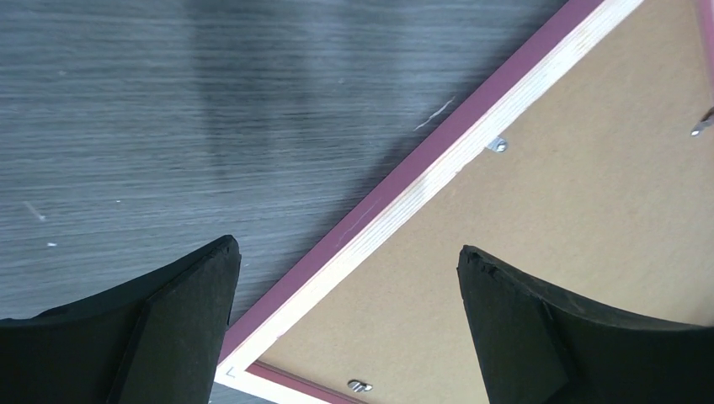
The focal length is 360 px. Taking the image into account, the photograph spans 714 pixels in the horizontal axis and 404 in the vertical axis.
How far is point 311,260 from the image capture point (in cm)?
20.2

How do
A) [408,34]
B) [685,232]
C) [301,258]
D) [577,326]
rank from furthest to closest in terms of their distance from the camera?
[685,232]
[301,258]
[408,34]
[577,326]

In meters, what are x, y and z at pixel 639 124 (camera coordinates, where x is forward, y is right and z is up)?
(0.215, 0.169, 0.047)

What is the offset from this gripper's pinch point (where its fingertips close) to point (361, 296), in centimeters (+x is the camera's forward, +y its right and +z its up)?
(7.2, 0.6, -3.9)

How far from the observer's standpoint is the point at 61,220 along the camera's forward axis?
16.2 centimetres

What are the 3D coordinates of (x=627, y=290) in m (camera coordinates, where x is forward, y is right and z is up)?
(0.300, 0.226, -0.074)

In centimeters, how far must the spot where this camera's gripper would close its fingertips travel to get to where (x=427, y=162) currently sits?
6.4

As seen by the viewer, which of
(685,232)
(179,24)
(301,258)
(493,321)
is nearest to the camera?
(493,321)

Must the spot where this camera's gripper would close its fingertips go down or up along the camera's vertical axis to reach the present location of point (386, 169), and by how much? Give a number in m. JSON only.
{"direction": "up", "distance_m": 0.036}

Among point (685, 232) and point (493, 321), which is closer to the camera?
point (493, 321)

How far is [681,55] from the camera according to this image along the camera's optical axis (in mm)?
197

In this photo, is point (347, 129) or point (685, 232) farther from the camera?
point (685, 232)

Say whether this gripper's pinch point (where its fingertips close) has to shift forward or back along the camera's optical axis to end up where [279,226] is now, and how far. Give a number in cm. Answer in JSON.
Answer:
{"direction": "forward", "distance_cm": 4.4}

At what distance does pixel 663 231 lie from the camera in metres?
0.277

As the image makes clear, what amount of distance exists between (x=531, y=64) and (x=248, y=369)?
0.226 meters

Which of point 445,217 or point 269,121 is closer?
point 269,121

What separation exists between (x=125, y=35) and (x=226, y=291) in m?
0.103

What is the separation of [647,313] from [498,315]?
12.86 inches

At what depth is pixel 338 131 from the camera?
176 millimetres

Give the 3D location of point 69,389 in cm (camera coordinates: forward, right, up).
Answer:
(6.1, -4.9, -3.2)

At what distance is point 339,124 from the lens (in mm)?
175

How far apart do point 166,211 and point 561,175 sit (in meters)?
0.220

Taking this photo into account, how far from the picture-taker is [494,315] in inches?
4.28

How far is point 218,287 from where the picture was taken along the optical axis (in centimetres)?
12.2

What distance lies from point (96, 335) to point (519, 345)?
9.4 cm

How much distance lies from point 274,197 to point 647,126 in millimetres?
224

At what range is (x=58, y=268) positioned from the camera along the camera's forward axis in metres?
0.173
